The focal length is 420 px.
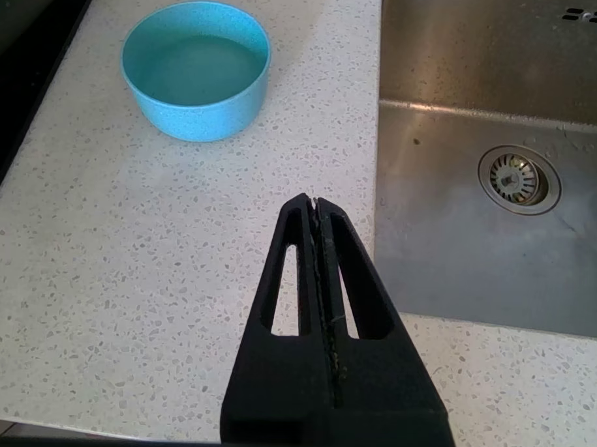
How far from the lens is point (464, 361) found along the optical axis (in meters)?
0.284

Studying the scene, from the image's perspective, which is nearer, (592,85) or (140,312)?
(140,312)

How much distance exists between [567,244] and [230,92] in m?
0.370

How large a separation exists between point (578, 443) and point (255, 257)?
0.235 meters

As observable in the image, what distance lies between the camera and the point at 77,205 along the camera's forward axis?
309 millimetres

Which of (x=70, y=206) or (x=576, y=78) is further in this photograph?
(x=576, y=78)

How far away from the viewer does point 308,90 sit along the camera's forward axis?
382mm

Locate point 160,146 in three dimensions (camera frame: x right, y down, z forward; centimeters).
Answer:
(-11.5, -6.3, 34.1)

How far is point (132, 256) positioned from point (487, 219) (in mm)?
356

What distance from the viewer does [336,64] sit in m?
0.400

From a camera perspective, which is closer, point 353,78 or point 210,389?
point 210,389

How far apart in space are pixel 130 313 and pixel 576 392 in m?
0.299

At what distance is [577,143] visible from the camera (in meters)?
0.515

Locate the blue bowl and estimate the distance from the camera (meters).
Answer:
(196, 66), 0.365 meters

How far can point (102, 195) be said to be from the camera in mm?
315

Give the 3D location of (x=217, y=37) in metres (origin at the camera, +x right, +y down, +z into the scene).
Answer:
(-0.072, -0.165, 0.367)

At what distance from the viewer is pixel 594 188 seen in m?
0.483

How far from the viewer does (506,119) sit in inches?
20.57
